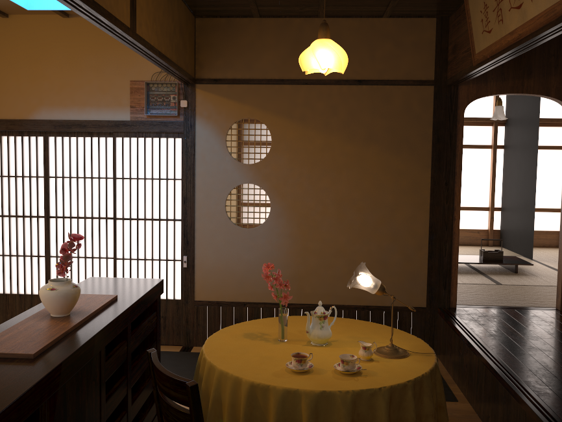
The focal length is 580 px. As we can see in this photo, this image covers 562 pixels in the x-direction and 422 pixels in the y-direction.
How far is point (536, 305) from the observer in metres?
5.45

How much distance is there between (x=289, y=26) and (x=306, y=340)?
2.98m

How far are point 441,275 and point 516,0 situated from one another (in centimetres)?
265

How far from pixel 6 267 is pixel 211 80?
14.1 ft

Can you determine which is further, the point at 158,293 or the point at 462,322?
the point at 462,322

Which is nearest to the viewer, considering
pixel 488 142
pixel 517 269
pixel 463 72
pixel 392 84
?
pixel 463 72

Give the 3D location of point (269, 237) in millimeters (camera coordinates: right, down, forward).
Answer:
(-105, 248, 5309)

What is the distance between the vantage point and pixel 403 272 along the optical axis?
17.3 ft

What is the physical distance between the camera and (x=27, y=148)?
752 centimetres

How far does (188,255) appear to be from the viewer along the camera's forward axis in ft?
17.5

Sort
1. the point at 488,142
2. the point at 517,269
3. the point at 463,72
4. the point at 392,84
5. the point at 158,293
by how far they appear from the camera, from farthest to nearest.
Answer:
the point at 488,142 > the point at 517,269 > the point at 392,84 > the point at 463,72 > the point at 158,293

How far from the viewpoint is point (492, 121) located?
921 centimetres

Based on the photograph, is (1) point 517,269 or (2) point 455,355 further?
(1) point 517,269

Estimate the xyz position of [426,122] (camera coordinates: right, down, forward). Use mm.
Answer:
(1296, -793, 5164)

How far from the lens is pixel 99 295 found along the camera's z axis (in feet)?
10.4

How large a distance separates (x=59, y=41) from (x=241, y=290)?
2.84m

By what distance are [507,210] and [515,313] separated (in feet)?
14.2

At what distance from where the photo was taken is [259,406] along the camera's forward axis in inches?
108

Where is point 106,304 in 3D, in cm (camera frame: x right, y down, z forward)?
(-92, 49, 300)

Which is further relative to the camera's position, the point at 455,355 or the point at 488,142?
the point at 488,142

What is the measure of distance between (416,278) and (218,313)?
1862 mm

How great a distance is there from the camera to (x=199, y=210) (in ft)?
17.4

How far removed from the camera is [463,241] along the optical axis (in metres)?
9.45
